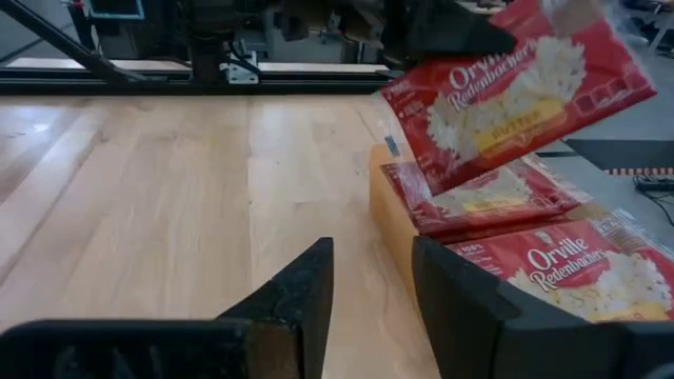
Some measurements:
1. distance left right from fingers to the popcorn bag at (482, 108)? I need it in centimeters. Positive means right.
+10
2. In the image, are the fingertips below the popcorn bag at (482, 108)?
yes
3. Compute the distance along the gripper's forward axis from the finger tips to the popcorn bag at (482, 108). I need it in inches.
7
